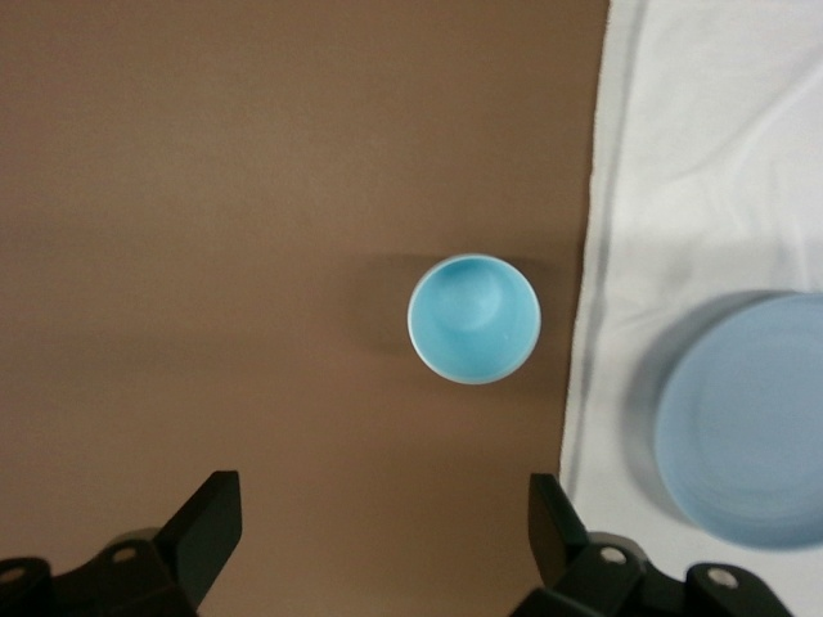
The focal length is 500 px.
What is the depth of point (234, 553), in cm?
41.9
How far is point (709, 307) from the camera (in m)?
0.36
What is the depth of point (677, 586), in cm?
10.1
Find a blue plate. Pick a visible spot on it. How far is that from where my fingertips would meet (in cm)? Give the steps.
Where the fingertips would meet: at (384, 502), depth ≈ 16.4 cm
Blue plate: at (738, 431), depth ≈ 37.3 cm
Forward = object depth − fingertip depth = 37.3 − 16.4 = 20.9 cm
Right of the fingertips ≈ 25.4 cm
Down from the fingertips ≈ 2.6 cm
Straight-line distance = √(forward² + right² + down²) = √(20.9² + 25.4² + 2.6²) = 33.0 cm
